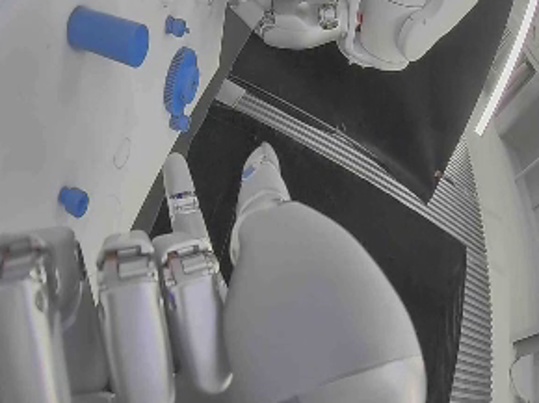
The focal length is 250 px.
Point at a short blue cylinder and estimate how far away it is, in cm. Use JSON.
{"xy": [123, 41], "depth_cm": 8.8}
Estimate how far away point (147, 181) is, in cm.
27.5
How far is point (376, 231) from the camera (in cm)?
96.0
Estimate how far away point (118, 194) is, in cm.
21.0
